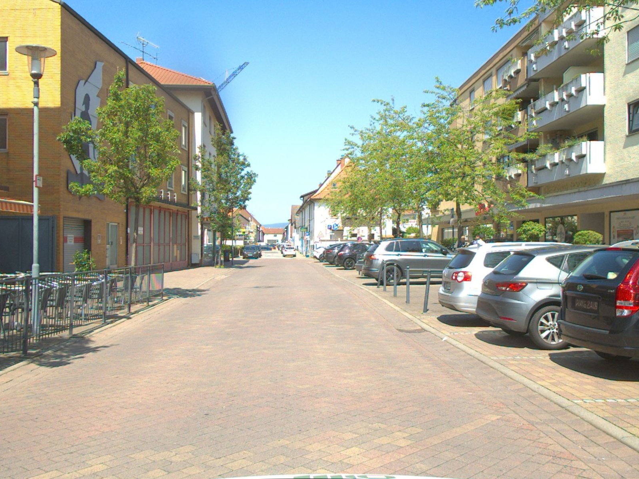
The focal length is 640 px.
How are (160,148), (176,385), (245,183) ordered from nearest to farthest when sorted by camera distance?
(176,385)
(160,148)
(245,183)

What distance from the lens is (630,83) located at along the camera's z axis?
25219mm

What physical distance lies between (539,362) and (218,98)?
41018 mm

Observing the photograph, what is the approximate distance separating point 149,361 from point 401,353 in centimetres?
352

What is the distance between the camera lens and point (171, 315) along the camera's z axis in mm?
14881

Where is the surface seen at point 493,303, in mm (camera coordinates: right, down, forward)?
(2710, 956, 10071)

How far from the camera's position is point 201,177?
44.0 meters

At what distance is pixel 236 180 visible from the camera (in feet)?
140

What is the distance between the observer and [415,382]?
7.31 meters

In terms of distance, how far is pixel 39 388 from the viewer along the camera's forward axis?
274 inches

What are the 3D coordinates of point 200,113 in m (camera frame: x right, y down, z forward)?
(-8.19, -8.21, 44.07)

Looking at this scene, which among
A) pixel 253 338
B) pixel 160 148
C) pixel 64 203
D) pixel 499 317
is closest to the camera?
pixel 499 317

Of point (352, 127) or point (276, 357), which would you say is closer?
point (276, 357)

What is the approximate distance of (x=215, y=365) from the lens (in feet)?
26.7

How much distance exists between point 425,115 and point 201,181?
19429mm

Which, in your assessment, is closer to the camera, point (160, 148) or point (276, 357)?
point (276, 357)

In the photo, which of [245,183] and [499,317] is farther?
[245,183]

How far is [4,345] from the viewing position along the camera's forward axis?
9724 millimetres

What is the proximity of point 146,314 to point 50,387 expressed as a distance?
839 cm

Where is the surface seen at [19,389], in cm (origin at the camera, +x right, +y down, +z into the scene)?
(-331, 158, 708)

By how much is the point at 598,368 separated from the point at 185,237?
36439 millimetres

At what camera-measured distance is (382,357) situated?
29.7 feet

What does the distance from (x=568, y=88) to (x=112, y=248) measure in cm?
2147
